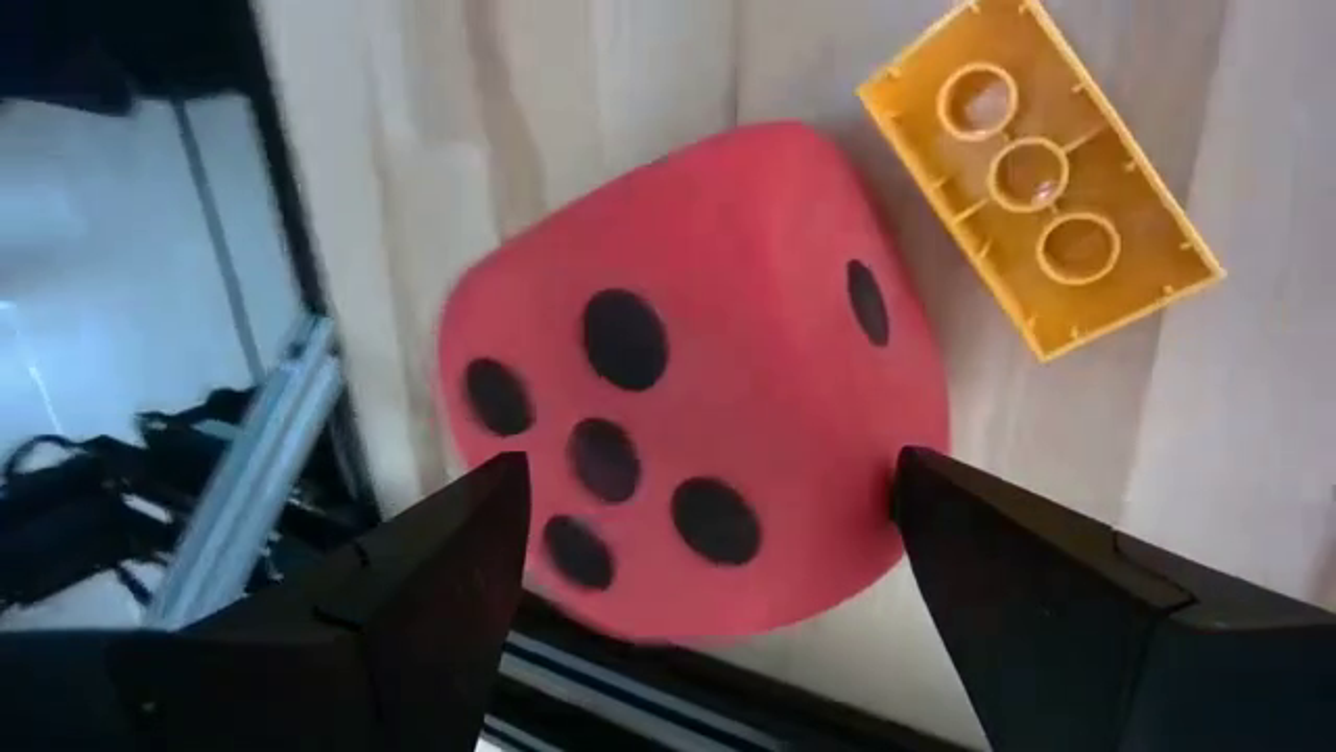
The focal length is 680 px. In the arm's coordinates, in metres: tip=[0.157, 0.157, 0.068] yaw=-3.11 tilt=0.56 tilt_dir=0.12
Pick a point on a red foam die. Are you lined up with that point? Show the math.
Red foam die: at (689, 418)
Where the gripper would land: (730, 487)
Gap right in the picture: about -0.007 m
Gap up in the picture: about 0.012 m
Picture right, in the arm's axes = (cos(yaw), sin(yaw)) = (cos(-3.11), sin(-3.11)) = (-1.000, -0.032)
Picture up, in the arm's axes = (-sin(yaw), cos(yaw)) = (0.032, -1.000)
Move = gap right * picture right + gap up * picture up = -0.007 * (-1.000, -0.032) + 0.012 * (0.032, -1.000) = (0.007, -0.012) m
Target = tip + move = (0.157, 0.157) + (0.007, -0.012) = (0.164, 0.145) m
Length of the move = sqrt(0.007^2 + (-0.012)^2) = 0.014 m
Lined up (within 0.02 m)? 0.014 < 0.02, so yes
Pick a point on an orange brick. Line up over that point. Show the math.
Orange brick: at (1038, 199)
Where the gripper would land: (730, 487)
Gap right in the picture: about 0.031 m
Gap up in the picture: about 0.041 m
Picture right, in the arm's axes = (cos(yaw), sin(yaw)) = (cos(-3.11), sin(-3.11)) = (-1.000, -0.032)
Picture up, in the arm's axes = (-sin(yaw), cos(yaw)) = (0.032, -1.000)
Move = gap right * picture right + gap up * picture up = 0.031 * (-1.000, -0.032) + 0.041 * (0.032, -1.000) = (-0.030, -0.042) m
Target = tip + move = (0.157, 0.157) + (-0.030, -0.042) = (0.127, 0.115) m
Length of the move = sqrt((-0.030)^2 + (-0.042)^2) = 0.052 m
Lined up before moving (within 0.02 m)? 0.052 >= 0.02, so no
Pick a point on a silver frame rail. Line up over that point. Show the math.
Silver frame rail: at (230, 521)
Where the gripper would land: (730, 487)
Gap right in the picture: about -0.212 m
Gap up in the picture: about -0.092 m
Picture right, in the arm's axes = (cos(yaw), sin(yaw)) = (cos(-3.11), sin(-3.11)) = (-1.000, -0.032)
Picture up, in the arm's axes = (-sin(yaw), cos(yaw)) = (0.032, -1.000)
Move = gap right * picture right + gap up * picture up = -0.212 * (-1.000, -0.032) + (-0.092) * (0.032, -1.000) = (0.209, 0.099) m
Target = tip + move = (0.157, 0.157) + (0.209, 0.099) = (0.366, 0.256) m
Length of the move = sqrt(0.209^2 + 0.099^2) = 0.231 m
Lined up before moving (within 0.02 m)? 0.231 >= 0.02, so no
